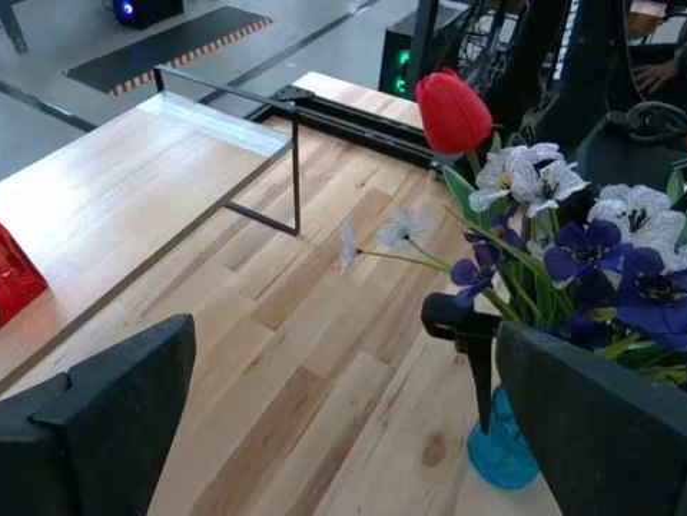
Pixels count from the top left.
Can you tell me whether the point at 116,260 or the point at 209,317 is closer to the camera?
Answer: The point at 116,260.
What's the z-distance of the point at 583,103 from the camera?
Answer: 15.6 inches.
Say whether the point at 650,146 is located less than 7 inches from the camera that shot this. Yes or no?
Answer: No.
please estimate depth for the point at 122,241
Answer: 15.0 inches.
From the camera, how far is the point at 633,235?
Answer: 9.5 inches.
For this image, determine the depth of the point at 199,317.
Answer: 20.1 inches.
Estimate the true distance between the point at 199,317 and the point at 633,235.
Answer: 16.4 inches.
